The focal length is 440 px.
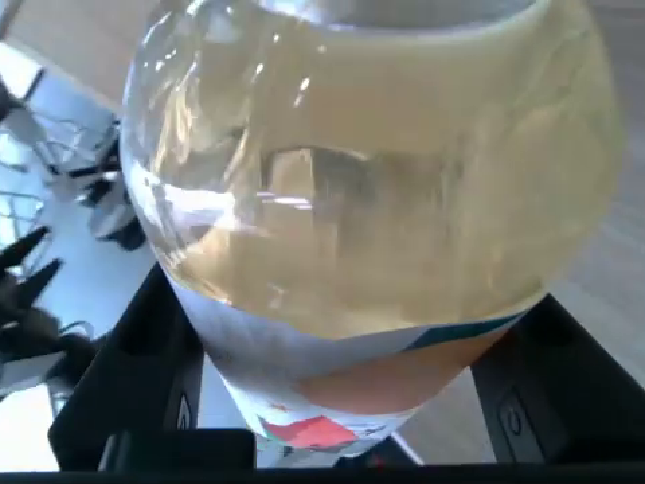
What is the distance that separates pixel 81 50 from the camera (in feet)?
2.62

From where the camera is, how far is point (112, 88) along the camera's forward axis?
0.83 metres

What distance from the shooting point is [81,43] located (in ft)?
2.61

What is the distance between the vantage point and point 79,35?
79.0 cm
